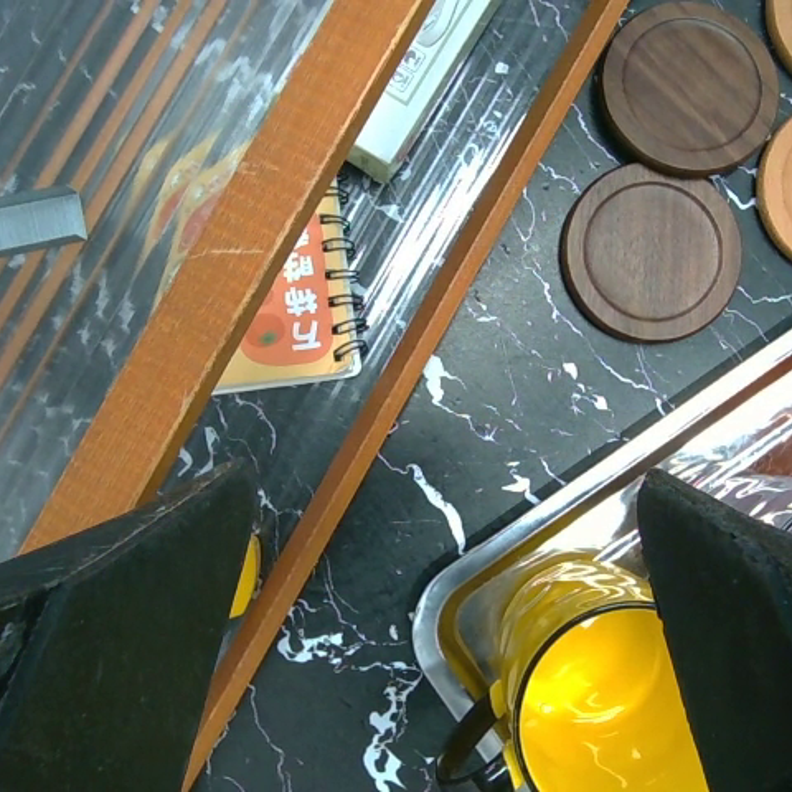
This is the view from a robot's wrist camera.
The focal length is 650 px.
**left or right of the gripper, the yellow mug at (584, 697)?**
Right.

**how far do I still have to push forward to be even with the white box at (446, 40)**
About 21.4 centimeters.

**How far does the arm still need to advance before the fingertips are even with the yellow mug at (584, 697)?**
About 0.9 centimeters.

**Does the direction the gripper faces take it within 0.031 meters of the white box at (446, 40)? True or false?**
True.

